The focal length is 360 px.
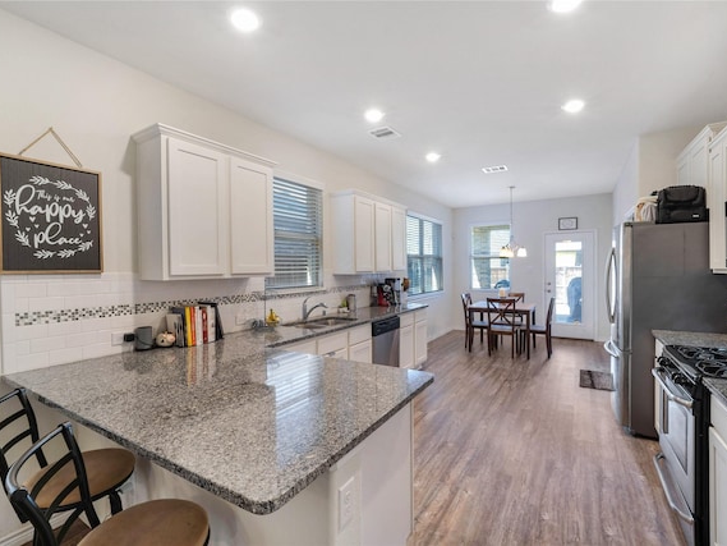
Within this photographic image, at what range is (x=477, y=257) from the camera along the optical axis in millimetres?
7906

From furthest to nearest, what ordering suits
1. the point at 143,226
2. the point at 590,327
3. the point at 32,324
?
the point at 590,327 > the point at 143,226 > the point at 32,324

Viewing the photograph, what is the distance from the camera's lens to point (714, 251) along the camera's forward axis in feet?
8.47

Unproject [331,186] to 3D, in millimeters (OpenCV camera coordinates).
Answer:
(-374, -1008, 4216)

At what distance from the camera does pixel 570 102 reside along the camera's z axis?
294 centimetres

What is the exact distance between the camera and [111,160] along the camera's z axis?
2236 millimetres

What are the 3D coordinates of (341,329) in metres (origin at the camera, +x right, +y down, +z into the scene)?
(-0.20, 0.50, 3.23)

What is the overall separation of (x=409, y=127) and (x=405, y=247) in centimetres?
210

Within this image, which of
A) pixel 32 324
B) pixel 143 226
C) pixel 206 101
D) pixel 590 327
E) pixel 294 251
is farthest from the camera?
pixel 590 327

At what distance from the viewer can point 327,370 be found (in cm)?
184

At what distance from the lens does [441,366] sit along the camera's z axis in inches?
201

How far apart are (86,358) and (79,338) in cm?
13

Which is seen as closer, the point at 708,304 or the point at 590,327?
the point at 708,304

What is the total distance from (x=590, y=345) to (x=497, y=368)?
101 inches

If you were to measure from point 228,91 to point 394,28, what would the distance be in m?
1.36

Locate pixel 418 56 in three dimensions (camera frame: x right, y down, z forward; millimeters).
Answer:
(342, -1353, 2288)

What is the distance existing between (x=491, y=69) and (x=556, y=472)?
2.75 m

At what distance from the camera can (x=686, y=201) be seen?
2.75 m

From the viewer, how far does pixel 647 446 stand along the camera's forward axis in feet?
9.34

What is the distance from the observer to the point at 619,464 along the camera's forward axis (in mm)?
2599

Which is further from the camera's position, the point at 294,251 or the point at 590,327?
the point at 590,327

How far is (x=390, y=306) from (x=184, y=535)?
3.84 m
